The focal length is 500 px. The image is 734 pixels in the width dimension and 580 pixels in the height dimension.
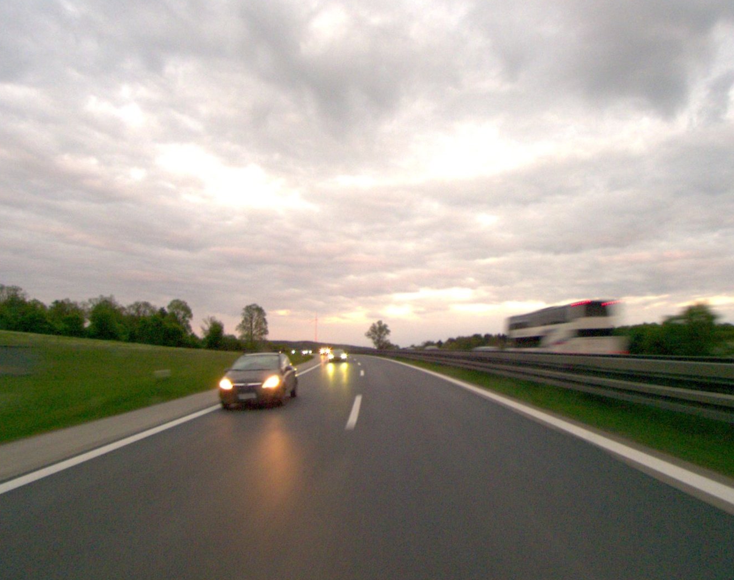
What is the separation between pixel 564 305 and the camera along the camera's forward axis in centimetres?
2999

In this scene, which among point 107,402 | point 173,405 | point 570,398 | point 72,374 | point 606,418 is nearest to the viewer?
point 606,418

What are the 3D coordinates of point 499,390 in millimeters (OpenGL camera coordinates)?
(4210, -3195, -15373)

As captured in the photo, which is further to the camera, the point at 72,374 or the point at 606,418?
the point at 72,374

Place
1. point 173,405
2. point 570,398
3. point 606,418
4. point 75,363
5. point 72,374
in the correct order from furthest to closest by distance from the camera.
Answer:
point 75,363 → point 72,374 → point 173,405 → point 570,398 → point 606,418

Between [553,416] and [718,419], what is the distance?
4.49 metres

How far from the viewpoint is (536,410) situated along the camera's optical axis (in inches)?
442

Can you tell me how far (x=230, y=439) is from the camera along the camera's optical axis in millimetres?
9289

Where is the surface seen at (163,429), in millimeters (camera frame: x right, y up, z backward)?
(-4412, -3061, -10931)

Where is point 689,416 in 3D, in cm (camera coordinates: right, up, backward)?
(438, -171, -641)

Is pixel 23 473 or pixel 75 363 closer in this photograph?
pixel 23 473

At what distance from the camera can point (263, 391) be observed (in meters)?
13.0

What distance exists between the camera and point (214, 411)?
13871mm

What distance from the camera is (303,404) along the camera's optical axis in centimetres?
1472

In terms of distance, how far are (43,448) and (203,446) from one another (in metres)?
3.01

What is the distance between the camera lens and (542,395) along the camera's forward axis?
12.9 m

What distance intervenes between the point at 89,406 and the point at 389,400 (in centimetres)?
791

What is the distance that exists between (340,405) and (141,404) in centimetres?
592

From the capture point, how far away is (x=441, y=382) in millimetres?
20226

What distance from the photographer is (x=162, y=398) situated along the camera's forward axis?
16.5 meters

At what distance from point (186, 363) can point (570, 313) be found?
33.0 metres

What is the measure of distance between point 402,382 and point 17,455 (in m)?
15.0

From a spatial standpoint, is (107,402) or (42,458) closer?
(42,458)
